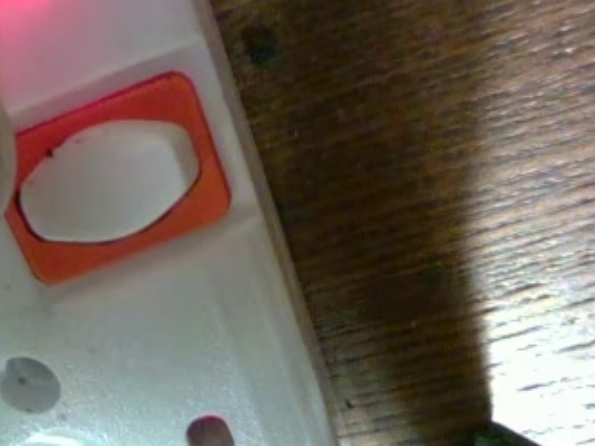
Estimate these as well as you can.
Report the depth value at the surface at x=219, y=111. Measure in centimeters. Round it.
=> Roughly 6 centimeters
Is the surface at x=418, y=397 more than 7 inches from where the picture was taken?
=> Nope
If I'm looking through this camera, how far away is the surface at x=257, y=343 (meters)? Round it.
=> Roughly 0.07 meters
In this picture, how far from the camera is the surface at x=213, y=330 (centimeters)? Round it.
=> Roughly 7 centimeters
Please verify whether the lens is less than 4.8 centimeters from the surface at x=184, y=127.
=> Nope
